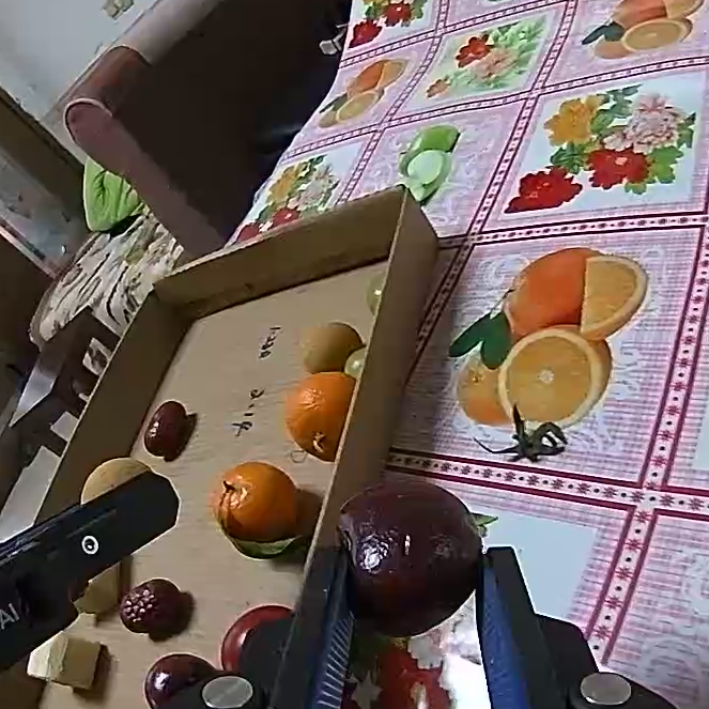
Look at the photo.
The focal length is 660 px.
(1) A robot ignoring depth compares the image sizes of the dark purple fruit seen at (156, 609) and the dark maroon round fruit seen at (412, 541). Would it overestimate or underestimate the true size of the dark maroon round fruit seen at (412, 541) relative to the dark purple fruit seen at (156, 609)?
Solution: Overestimate
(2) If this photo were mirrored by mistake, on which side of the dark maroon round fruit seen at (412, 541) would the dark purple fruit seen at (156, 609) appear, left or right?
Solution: Right
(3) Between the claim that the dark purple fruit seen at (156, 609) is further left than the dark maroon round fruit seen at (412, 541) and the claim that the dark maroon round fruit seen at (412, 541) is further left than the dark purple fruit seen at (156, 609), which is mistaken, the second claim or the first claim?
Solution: The second claim
